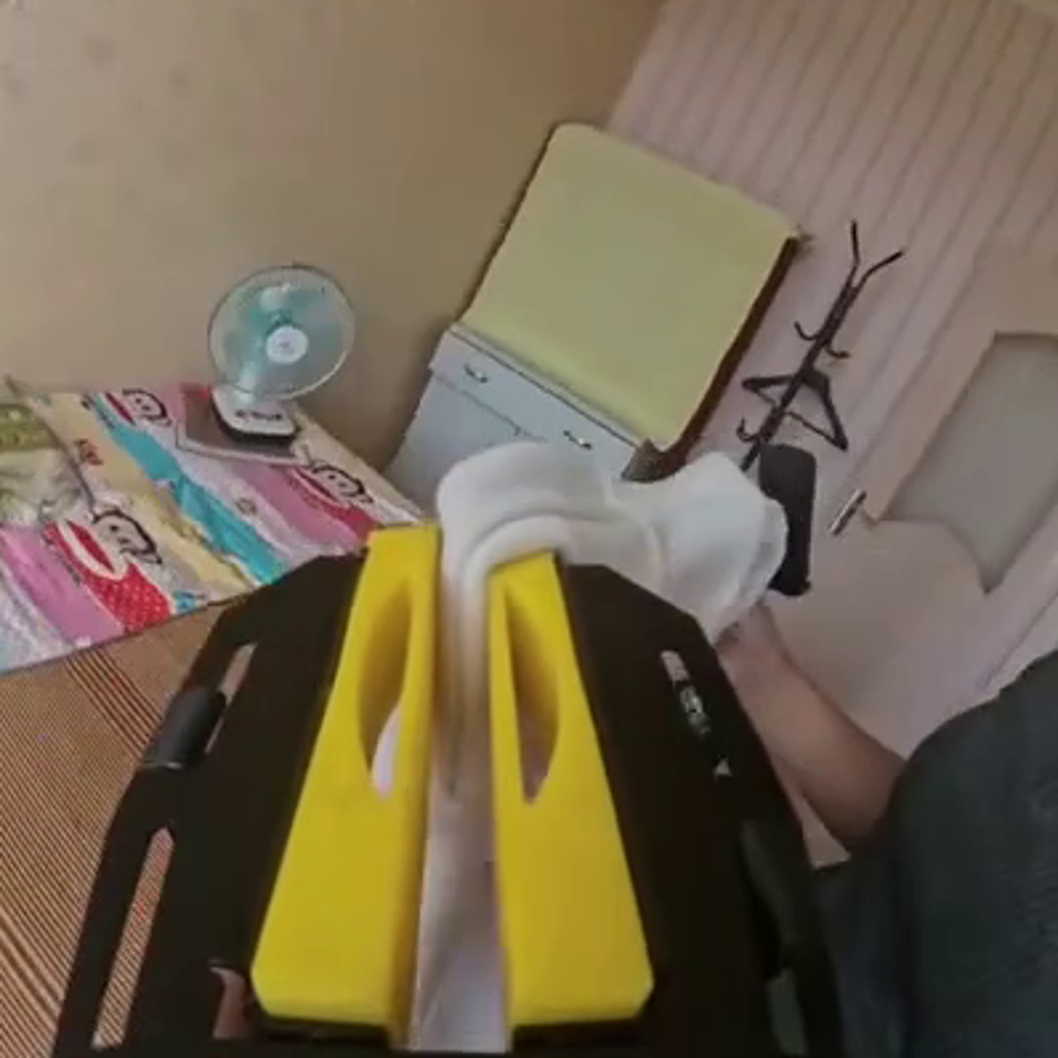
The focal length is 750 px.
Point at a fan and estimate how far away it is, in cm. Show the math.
Position in the image: (291, 330)
Endpoints: (215, 309), (322, 384)
Size in the image = sqrt((322 - 215)**2 + (384 - 309)**2) = 131 px
True size ~ 33.1 cm
Depth = focal length * true size / size in the image = 750 * 33.1 / 131 = 189.5 cm
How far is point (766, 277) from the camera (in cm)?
243.5
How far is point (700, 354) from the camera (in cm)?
257.9
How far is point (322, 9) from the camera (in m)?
1.57
